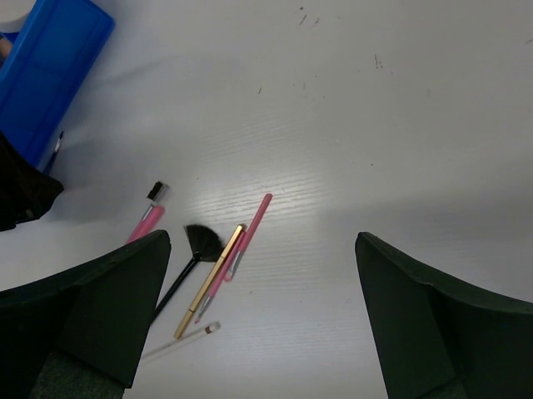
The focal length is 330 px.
I need to center on the thin black fan brush at pixel (206, 244). Shift left or right?
a: left b: right
a
In image terms, is the pink pencil at pixel (254, 224) left of the end effector?
a: No b: Yes
b
Find the left/right offset of the gold pencil at pixel (186, 320) relative to the tips of the gripper.
a: 9.2 centimeters to the right b: 9.2 centimeters to the left
b
Along the direction of approach, how far does the gold pencil at pixel (186, 320) lie ahead of the tips?
a: 4.6 centimeters b: 9.2 centimeters
a
What is the projected distance from the fingertips to the pink pencil at pixel (254, 224) along the approach direction?
a: 24.5 centimeters b: 11.4 centimeters
b
